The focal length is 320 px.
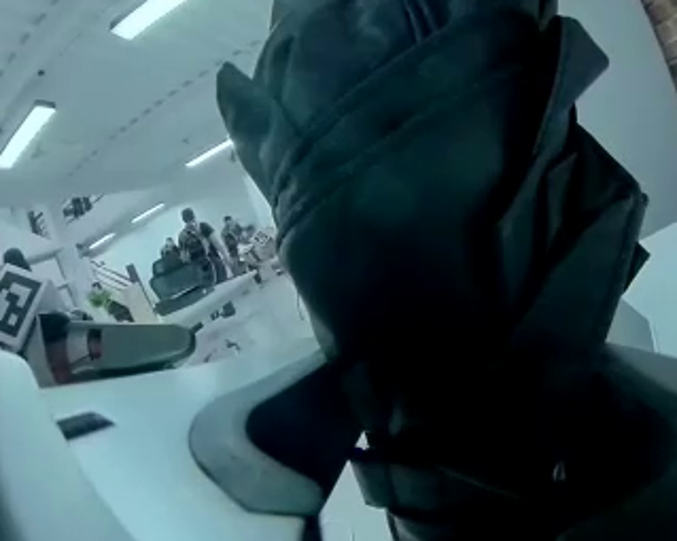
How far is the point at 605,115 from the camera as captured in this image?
52.7 centimetres

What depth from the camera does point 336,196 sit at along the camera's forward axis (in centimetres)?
7.2

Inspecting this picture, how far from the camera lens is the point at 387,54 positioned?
62 millimetres

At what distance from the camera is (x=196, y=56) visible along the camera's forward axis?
10.380 ft

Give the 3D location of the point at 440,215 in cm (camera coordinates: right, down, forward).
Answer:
(2.2, -1.2, 6.8)

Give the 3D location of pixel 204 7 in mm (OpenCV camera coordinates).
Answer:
(-1437, -2252, 2419)

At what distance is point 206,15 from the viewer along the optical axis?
2.551m

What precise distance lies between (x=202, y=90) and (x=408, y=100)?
4773 mm

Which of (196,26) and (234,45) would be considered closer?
(196,26)

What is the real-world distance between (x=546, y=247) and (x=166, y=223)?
6705mm

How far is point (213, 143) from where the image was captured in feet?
18.244

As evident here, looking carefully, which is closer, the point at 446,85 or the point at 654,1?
the point at 446,85

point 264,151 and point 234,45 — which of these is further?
point 234,45

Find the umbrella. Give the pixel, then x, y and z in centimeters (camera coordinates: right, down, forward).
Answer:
[431, 228], at (2.0, -0.9, 6.9)

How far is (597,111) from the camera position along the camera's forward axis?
0.531 m

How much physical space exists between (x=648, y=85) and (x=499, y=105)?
0.929 m

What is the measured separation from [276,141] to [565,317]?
0.085 m

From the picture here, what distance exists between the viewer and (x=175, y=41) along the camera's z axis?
278.4cm
